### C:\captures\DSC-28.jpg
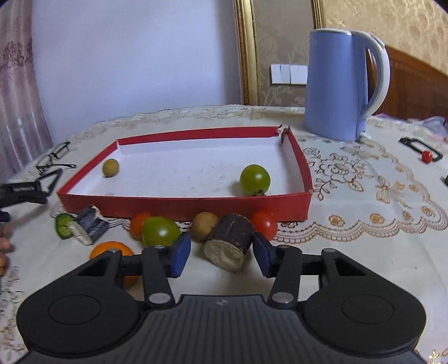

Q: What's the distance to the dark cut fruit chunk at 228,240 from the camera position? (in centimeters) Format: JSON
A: {"estimate_cm": 14.4}
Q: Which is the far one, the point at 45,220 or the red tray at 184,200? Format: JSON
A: {"estimate": "point at 45,220"}
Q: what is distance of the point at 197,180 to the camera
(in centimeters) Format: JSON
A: {"estimate_cm": 26.9}
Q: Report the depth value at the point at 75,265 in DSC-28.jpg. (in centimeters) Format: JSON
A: {"estimate_cm": 15.9}
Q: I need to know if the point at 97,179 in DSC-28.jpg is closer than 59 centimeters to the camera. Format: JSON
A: {"estimate": true}
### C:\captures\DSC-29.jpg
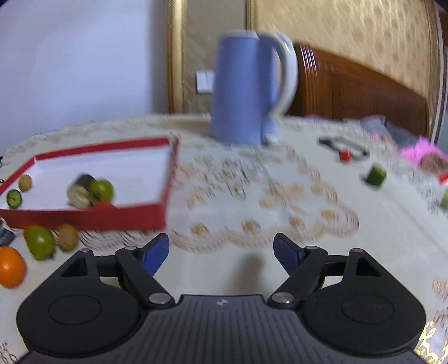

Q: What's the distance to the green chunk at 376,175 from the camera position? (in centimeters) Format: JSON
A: {"estimate_cm": 26.6}
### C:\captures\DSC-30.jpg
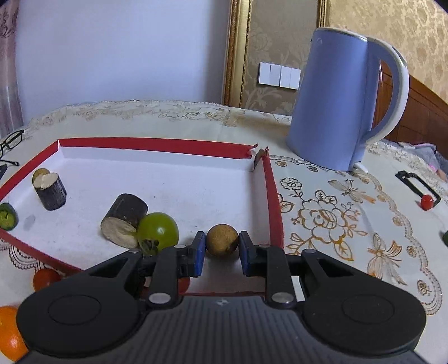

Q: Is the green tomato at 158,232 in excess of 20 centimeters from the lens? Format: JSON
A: {"estimate": false}
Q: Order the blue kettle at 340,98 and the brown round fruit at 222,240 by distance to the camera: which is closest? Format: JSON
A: {"estimate": "brown round fruit"}
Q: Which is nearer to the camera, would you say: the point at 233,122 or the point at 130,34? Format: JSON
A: {"estimate": "point at 233,122"}
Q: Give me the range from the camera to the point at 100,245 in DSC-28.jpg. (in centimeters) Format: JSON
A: {"estimate_cm": 14.4}
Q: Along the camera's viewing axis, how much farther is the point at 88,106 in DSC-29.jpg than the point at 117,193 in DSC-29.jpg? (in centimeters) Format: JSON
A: {"estimate_cm": 55.4}
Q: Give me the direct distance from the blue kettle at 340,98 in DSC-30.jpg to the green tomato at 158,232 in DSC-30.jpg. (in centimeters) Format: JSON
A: {"estimate_cm": 28.9}
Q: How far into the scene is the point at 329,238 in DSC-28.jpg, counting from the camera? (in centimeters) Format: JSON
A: {"estimate_cm": 17.0}
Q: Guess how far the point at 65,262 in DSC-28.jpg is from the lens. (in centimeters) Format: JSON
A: {"estimate_cm": 16.2}
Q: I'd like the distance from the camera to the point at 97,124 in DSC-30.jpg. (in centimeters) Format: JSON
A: {"estimate_cm": 39.5}
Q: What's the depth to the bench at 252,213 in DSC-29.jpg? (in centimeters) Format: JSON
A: {"estimate_cm": 22.4}
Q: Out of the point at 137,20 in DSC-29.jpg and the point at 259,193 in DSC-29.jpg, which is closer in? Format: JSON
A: {"estimate": "point at 259,193 in DSC-29.jpg"}
